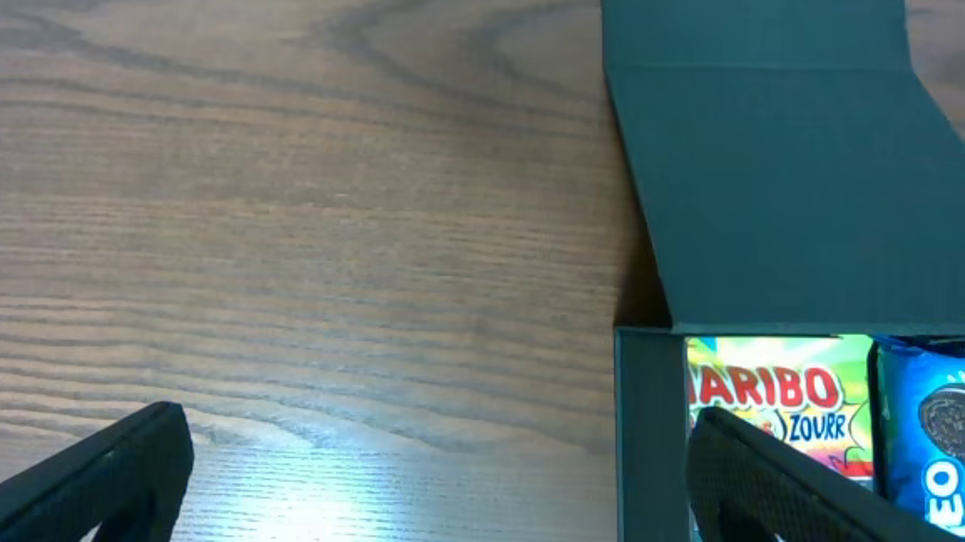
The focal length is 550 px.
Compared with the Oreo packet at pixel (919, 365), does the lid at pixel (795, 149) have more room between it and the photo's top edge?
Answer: no
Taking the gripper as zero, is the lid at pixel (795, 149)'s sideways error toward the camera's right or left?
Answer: right
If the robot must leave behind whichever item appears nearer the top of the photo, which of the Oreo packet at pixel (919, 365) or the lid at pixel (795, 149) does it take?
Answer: the Oreo packet
